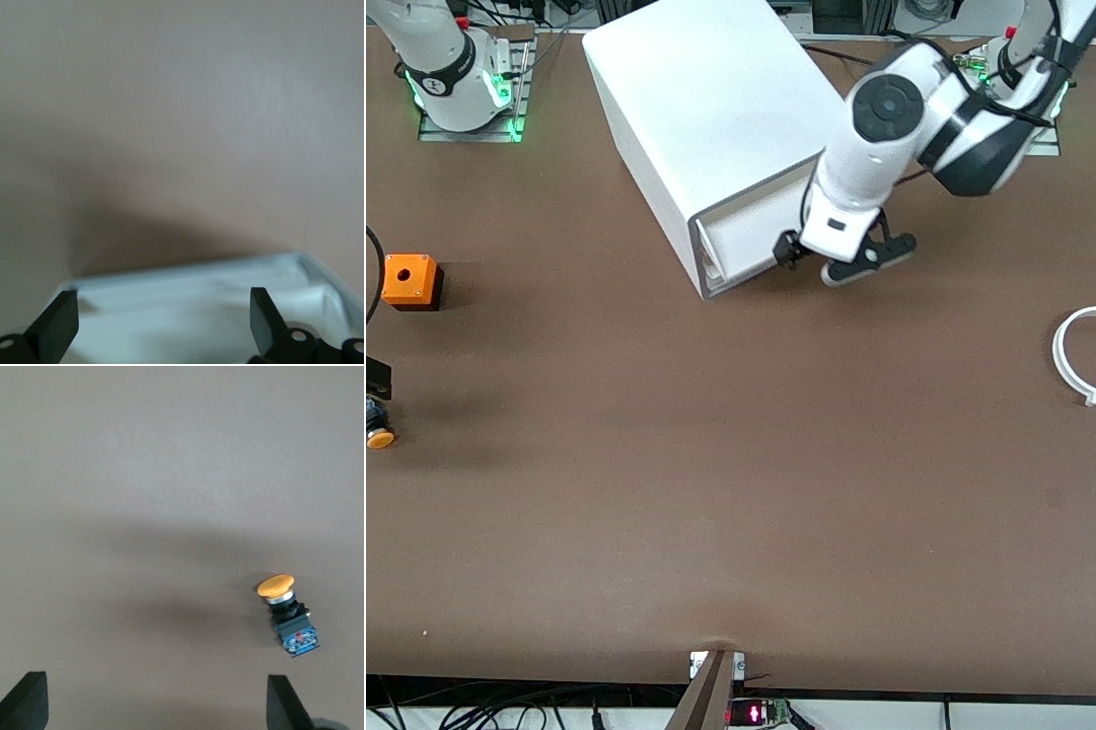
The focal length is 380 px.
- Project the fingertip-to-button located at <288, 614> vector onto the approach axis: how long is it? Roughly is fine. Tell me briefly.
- Still 22 centimeters.
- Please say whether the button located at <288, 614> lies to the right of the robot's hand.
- Yes.
